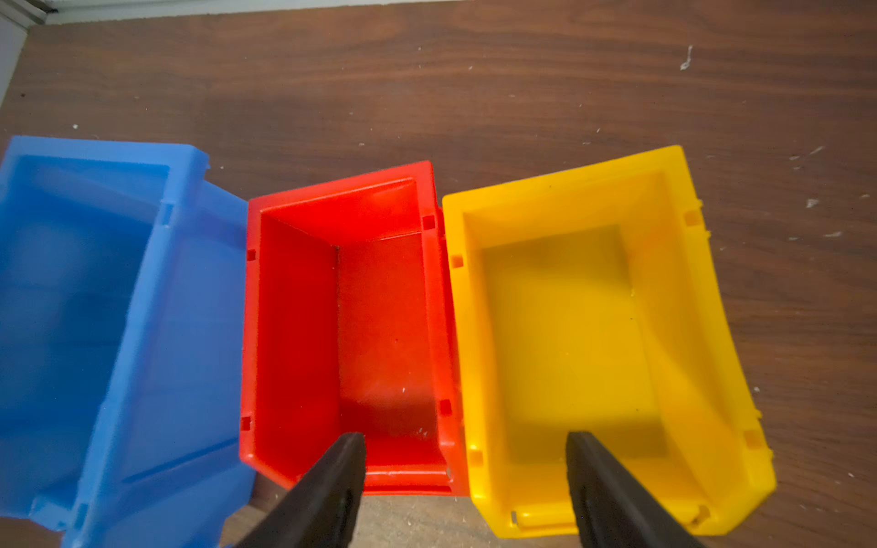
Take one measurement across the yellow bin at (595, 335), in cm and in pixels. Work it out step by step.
Real size: about 12.3 cm
Edges: (462, 391), (729, 333)
Size in the image = sqrt((729 - 462)^2 + (391 - 333)^2) = 273 px
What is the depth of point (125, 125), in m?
0.347
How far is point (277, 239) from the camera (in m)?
0.201
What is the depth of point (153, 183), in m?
0.188
